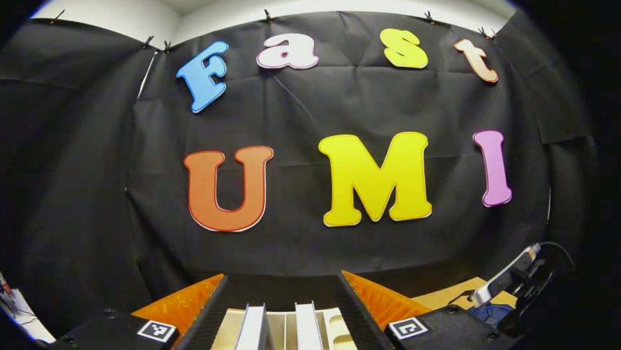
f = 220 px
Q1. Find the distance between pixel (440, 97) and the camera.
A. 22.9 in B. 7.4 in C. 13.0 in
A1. A

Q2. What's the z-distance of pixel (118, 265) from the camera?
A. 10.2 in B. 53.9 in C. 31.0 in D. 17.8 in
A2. D

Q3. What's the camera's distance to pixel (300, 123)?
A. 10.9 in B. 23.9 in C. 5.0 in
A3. B

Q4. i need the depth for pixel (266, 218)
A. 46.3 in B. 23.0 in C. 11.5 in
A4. B

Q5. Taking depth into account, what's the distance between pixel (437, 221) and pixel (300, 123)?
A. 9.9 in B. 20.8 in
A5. B

